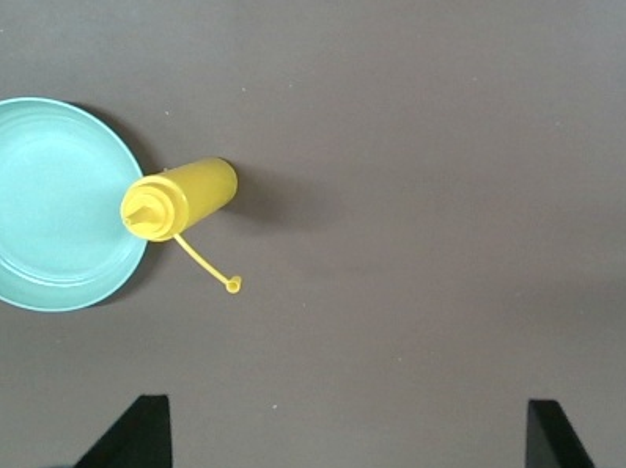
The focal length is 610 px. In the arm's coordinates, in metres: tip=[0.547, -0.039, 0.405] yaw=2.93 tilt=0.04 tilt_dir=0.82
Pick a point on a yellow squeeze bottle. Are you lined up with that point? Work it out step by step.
Yellow squeeze bottle: at (161, 204)
Spot straight below the gripper: (386, 192)
Gap right in the picture ≈ -0.150 m
Gap up in the picture ≈ 0.015 m
Picture right, in the arm's axes = (cos(yaw), sin(yaw)) = (cos(2.93), sin(2.93)) = (-0.978, 0.210)
Picture up, in the arm's axes = (-sin(yaw), cos(yaw)) = (-0.210, -0.978)
Move = gap right × picture right + gap up × picture up = -0.150 × (-0.978, 0.210) + 0.015 × (-0.210, -0.978) = (0.144, -0.046) m
Target = tip + move = (0.547, -0.039) + (0.144, -0.046) = (0.691, -0.085) m
Distance to move = √(0.144² + (-0.046)²) = 0.151 m
Lined up (within 0.02 m)? 0.151 ≥ 0.02, so no
